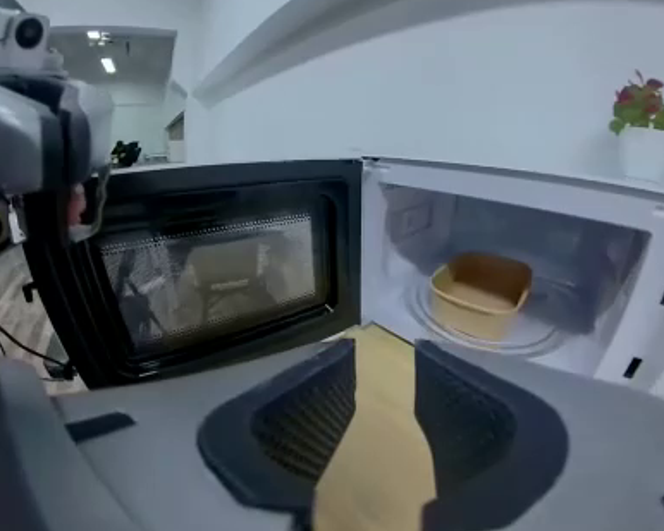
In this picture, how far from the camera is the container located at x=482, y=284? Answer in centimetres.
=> 37 centimetres, roughly.
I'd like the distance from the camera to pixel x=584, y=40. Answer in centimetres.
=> That's 21 centimetres.
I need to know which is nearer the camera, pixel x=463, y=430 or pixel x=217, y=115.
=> Pixel x=463, y=430, by the look of it.
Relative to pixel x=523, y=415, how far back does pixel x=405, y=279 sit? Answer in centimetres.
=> Just about 37 centimetres.
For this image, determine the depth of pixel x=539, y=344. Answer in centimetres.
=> Maybe 26 centimetres.
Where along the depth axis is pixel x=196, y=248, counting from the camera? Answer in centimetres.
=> Estimated at 25 centimetres.
